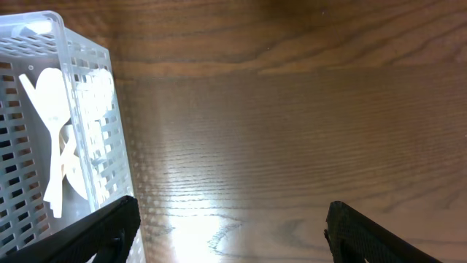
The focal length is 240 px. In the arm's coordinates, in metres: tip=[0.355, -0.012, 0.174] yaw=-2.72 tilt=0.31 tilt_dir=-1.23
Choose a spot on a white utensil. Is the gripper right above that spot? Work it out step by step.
White utensil: at (49, 92)
Spot straight below the gripper: (228, 141)
Offset right in the image ≈ -0.190 m
Offset up in the image ≈ 0.056 m
Image right, in the arm's axes = (cos(yaw), sin(yaw)) = (cos(-2.72), sin(-2.72)) = (-0.912, -0.409)
Image up, in the arm's axes = (-sin(yaw), cos(yaw)) = (0.409, -0.912)
Move = offset right × image right + offset up × image up = -0.190 × (-0.912, -0.409) + 0.056 × (0.409, -0.912) = (0.196, 0.027) m
Target = tip + move = (0.355, -0.012) + (0.196, 0.027) = (0.551, 0.015) m
Length of the move = √(0.196² + 0.027²) = 0.198 m
Lined up (within 0.02 m)? 0.198 ≥ 0.02, so no
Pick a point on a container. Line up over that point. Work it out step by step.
Container: at (41, 44)
Spot straight below the gripper: (228, 141)
Offset right in the image ≈ -0.175 m
Offset up in the image ≈ 0.099 m
Image right, in the arm's axes = (cos(yaw), sin(yaw)) = (cos(-2.72), sin(-2.72)) = (-0.912, -0.409)
Image up, in the arm's axes = (-sin(yaw), cos(yaw)) = (0.409, -0.912)
Move = offset right × image right + offset up × image up = -0.175 × (-0.912, -0.409) + 0.099 × (0.409, -0.912) = (0.200, -0.019) m
Target = tip + move = (0.355, -0.012) + (0.200, -0.019) = (0.555, -0.031) m
Length of the move = √(0.200² + (-0.019)²) = 0.201 m
Lined up to begin with (within 0.02 m)? 0.201 ≥ 0.02, so no
